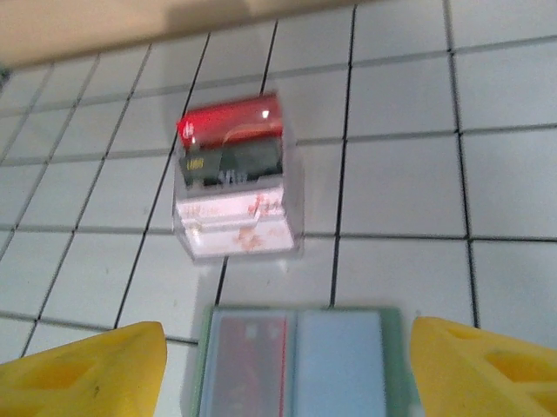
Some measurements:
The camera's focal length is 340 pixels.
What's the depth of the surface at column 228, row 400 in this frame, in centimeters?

25.0

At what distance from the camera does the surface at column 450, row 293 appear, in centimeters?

24.7

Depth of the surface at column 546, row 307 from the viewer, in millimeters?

225

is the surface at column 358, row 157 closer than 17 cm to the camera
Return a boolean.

False

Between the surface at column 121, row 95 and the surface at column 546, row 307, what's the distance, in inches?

20.6

